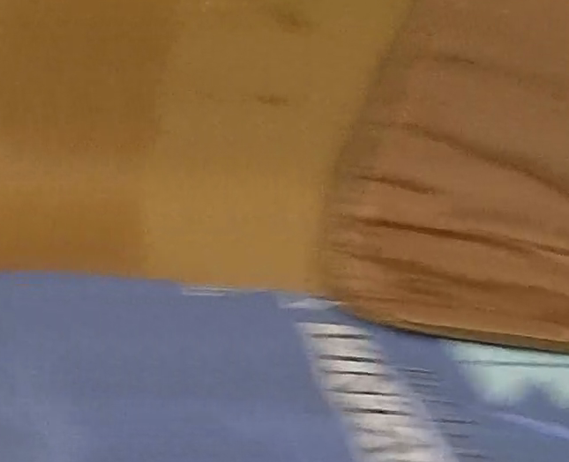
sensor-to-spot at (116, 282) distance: 36.0cm
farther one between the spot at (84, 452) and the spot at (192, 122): the spot at (192, 122)
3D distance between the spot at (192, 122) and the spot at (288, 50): 7.6cm
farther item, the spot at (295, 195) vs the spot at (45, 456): the spot at (295, 195)
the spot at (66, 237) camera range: 40.2cm
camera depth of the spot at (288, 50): 41.3cm
